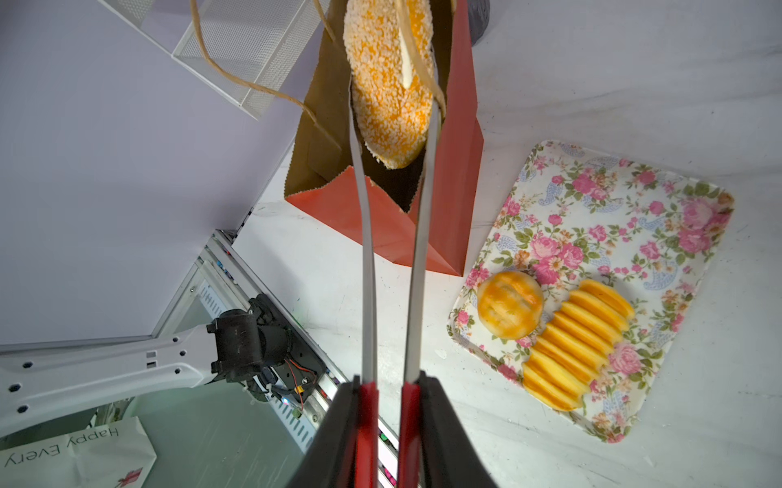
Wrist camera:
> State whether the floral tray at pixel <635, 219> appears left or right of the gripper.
right
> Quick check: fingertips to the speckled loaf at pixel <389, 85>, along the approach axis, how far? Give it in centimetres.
9.5 centimetres
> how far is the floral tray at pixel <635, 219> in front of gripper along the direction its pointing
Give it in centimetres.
25.3 centimetres
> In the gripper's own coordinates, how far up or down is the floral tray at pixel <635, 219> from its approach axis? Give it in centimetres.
down: 4.3 centimetres
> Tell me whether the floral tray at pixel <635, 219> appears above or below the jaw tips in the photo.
above
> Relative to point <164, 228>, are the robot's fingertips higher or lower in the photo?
lower
